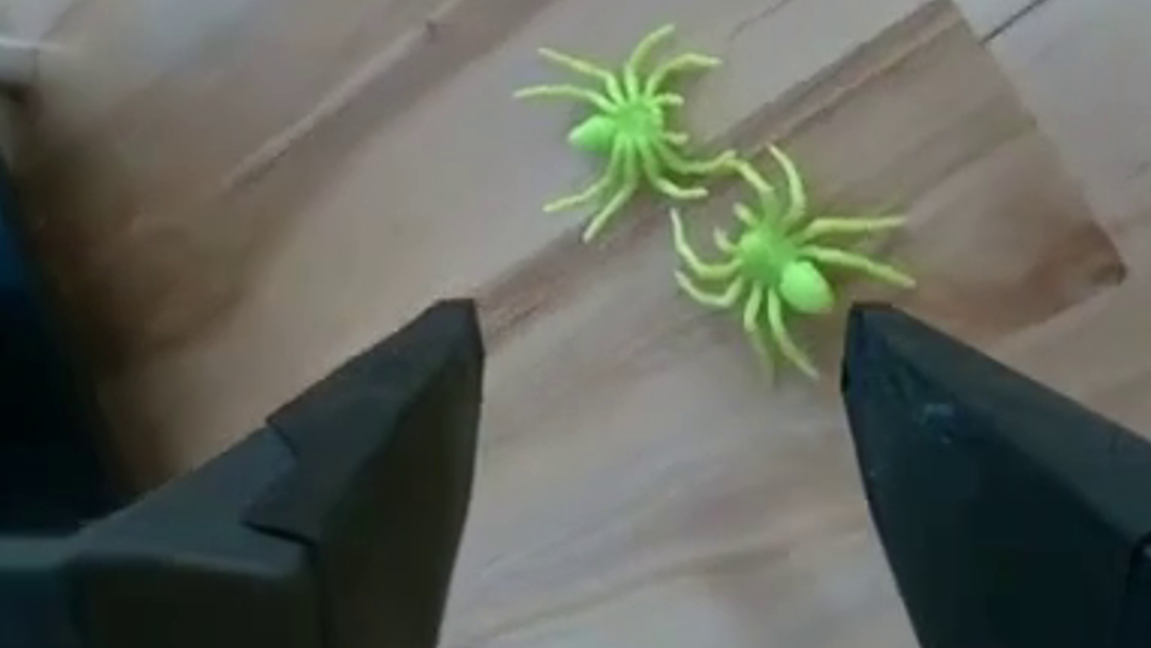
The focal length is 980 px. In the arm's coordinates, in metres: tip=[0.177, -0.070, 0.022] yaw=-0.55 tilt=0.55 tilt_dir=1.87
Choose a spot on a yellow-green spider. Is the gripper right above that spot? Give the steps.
Yellow-green spider: at (775, 263)
Going straight down, the gripper lands at: (757, 314)
Gap right in the image ≈ 0.003 m
Gap up in the image ≈ 0.008 m
Image right, in the arm's axes = (cos(yaw), sin(yaw)) = (cos(-0.55), sin(-0.55)) = (0.853, -0.523)
Image up, in the arm's axes = (-sin(yaw), cos(yaw)) = (0.523, 0.853)
Move = gap right × image right + gap up × image up = 0.003 × (0.853, -0.523) + 0.008 × (0.523, 0.853) = (0.007, 0.005) m
Target = tip + move = (0.177, -0.070) + (0.007, 0.005) = (0.184, -0.065) m
Distance to move = √(0.007² + 0.005²) = 0.009 m
Lined up (within 0.02 m)? 0.009 < 0.02, so yes
